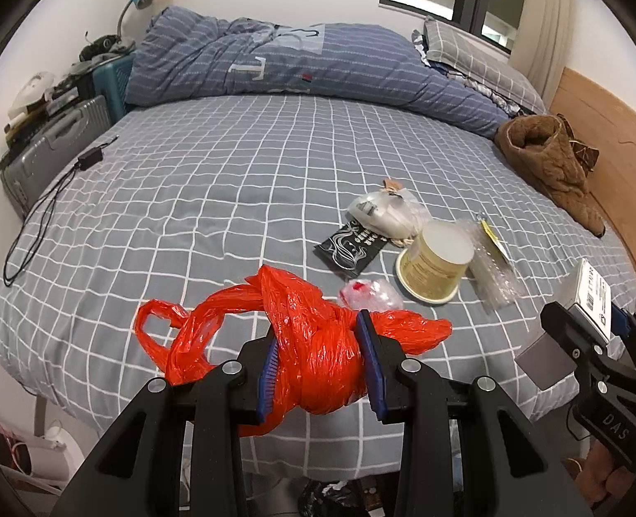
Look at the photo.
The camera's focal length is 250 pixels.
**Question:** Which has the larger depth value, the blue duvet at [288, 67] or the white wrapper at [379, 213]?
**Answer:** the blue duvet

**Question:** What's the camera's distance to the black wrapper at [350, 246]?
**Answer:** roughly 30.7 cm

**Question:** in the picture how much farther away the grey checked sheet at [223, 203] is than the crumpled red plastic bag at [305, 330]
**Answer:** roughly 24.5 cm

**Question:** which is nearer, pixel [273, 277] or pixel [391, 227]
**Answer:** pixel [273, 277]

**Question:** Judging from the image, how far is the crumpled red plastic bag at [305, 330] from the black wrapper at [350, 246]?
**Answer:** roughly 21.8 cm

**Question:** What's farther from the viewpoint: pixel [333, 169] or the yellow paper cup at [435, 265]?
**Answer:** pixel [333, 169]

